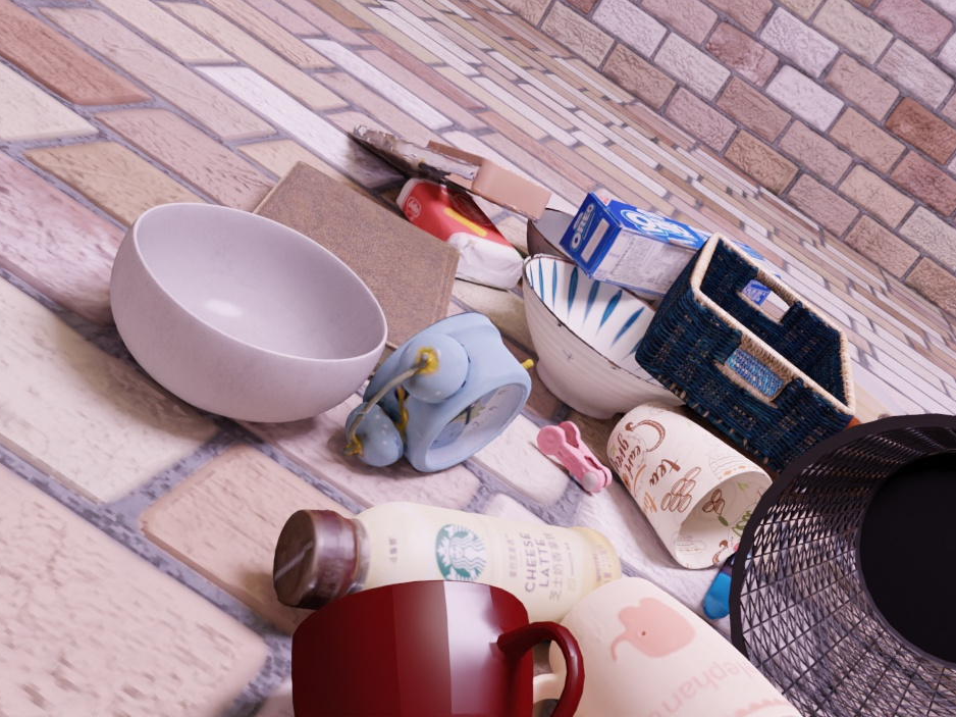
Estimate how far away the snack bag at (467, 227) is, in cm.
83.1
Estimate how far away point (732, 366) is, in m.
0.674
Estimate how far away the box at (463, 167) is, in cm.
87.9
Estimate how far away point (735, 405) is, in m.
0.809
